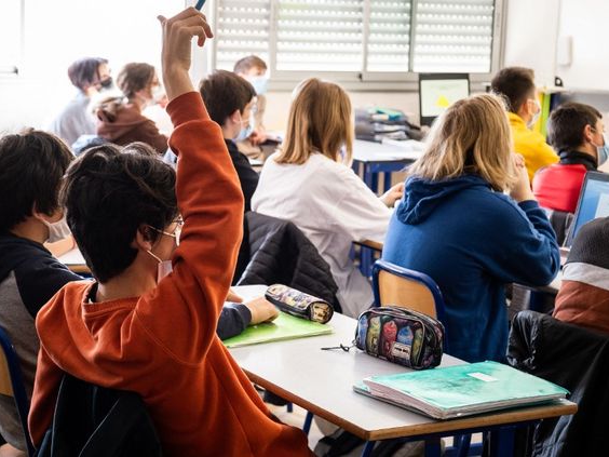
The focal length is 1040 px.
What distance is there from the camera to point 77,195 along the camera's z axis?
1674 mm

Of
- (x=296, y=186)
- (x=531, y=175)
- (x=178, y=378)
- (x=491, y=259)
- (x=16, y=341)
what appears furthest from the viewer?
(x=531, y=175)

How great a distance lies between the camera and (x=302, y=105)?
3.78m

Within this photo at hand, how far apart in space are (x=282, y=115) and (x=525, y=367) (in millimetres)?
5147

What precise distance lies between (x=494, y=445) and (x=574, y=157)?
239 centimetres

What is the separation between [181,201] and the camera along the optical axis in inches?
64.9

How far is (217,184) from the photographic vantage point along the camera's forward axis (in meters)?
1.63

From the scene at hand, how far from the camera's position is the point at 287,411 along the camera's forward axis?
13.0 feet

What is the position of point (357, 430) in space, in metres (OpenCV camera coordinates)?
(0.09, 0.36, 1.83)

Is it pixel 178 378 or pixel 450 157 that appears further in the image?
pixel 450 157

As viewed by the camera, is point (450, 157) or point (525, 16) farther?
point (525, 16)

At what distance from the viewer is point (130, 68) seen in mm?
5792

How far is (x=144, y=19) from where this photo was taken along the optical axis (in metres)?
7.10

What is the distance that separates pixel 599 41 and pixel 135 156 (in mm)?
6203

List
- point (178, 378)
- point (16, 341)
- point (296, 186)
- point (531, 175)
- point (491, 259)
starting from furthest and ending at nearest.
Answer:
point (531, 175), point (296, 186), point (491, 259), point (16, 341), point (178, 378)

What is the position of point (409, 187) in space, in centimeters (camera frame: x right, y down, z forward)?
(32, -12, 313)

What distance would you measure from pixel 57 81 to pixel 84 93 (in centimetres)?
64

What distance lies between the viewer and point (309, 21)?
24.9 ft

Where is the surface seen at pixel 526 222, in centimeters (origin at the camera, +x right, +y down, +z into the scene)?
(63, -2, 297)

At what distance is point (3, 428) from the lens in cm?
234

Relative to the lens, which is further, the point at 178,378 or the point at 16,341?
the point at 16,341

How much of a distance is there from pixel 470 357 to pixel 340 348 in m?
0.82

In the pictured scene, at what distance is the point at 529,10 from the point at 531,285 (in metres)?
5.42
